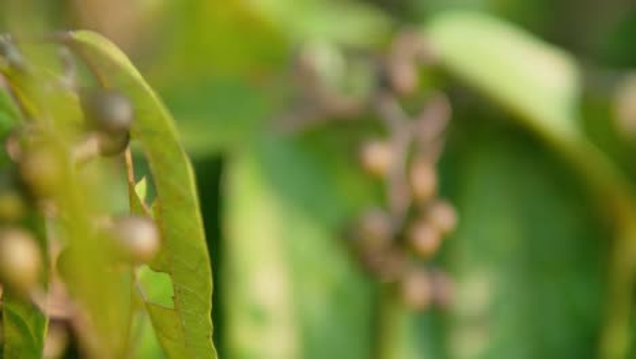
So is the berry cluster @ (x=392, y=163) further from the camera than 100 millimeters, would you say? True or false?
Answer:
True
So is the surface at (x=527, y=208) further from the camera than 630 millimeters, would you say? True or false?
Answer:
False
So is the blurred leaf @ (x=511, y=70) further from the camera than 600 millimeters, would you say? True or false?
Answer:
False
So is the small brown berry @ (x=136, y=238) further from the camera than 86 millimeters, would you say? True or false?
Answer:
True
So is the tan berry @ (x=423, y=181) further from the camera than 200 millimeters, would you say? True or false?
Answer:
True
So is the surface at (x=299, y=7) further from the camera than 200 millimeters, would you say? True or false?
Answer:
True
